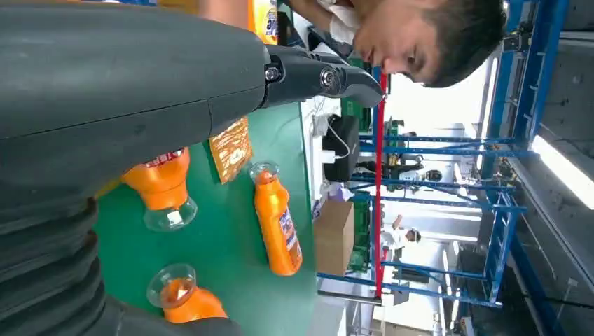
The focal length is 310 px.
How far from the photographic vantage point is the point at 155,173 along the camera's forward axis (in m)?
0.324

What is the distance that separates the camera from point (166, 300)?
39.5cm

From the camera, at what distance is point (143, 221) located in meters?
0.372

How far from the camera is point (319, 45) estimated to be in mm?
981

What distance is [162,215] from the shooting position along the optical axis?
36.1 cm

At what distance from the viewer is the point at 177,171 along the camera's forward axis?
343 mm

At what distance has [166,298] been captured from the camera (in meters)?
0.396

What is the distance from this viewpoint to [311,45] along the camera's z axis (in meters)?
0.962
